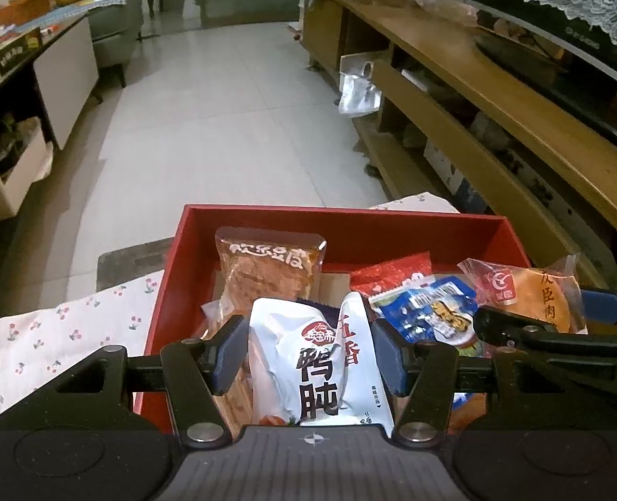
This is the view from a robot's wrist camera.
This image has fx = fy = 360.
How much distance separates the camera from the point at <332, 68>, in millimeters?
about 1085 mm

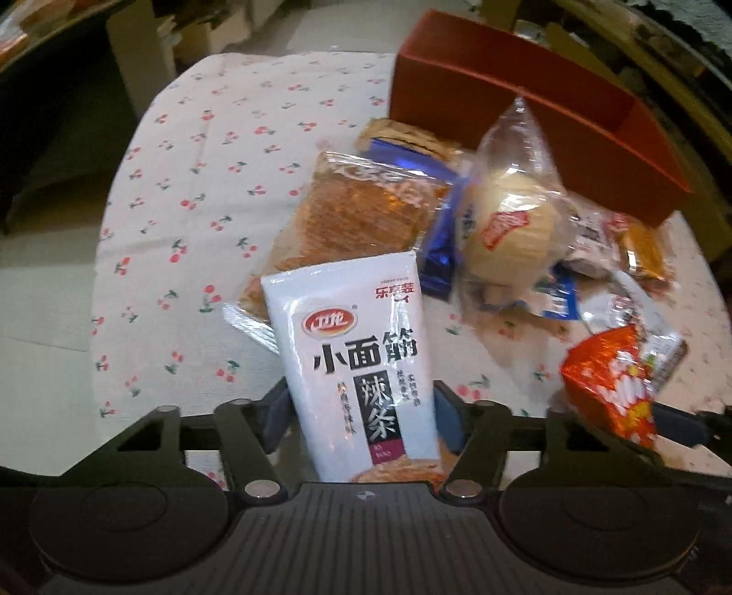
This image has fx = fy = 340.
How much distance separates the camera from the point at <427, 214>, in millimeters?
about 159 mm

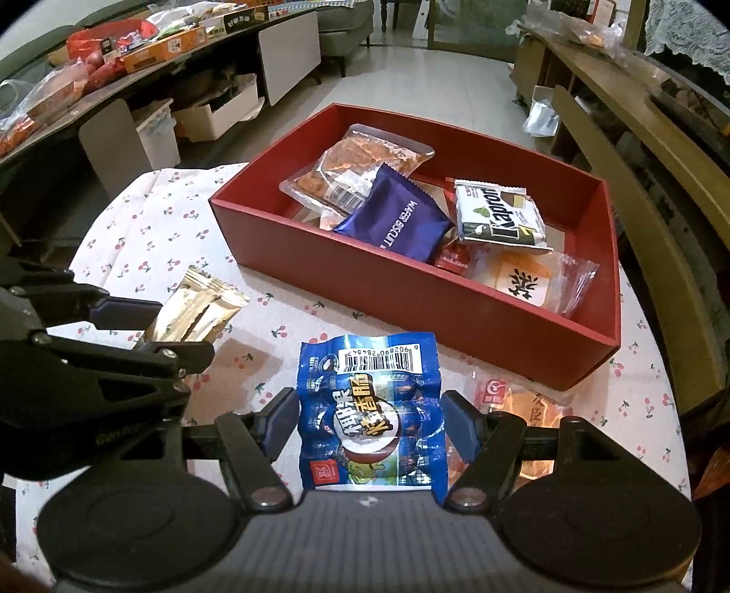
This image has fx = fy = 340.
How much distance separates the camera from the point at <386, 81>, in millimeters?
about 1302 mm

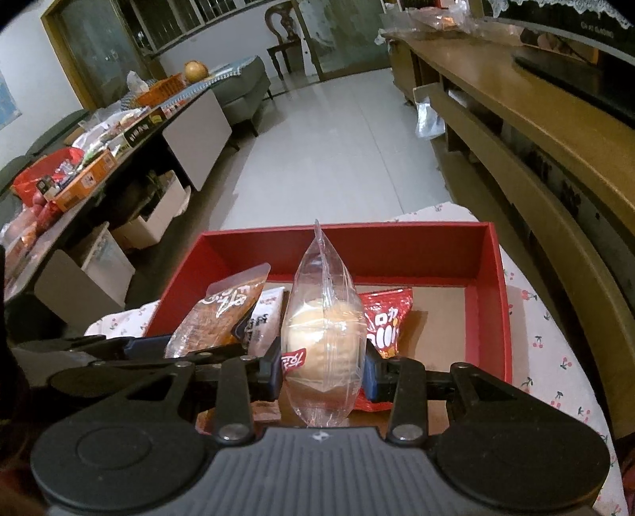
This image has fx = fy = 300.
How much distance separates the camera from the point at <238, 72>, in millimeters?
about 1182 mm

